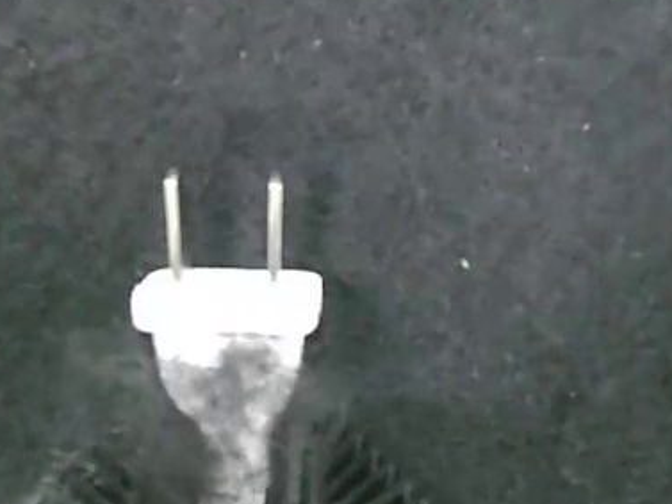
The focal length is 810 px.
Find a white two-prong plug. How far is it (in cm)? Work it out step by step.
Pixel: (229, 326)
Edges: (134, 325), (299, 371)
Size in pixels = √((299 − 134)² + (371 − 325)²) = 171 px
Real size ≈ 2.4 cm
Depth = focal length × real size / size in pixels = 810 × 2.4 / 171 = 11.4 cm
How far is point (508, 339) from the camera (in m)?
0.118
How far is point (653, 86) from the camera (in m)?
0.109
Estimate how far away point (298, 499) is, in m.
0.122
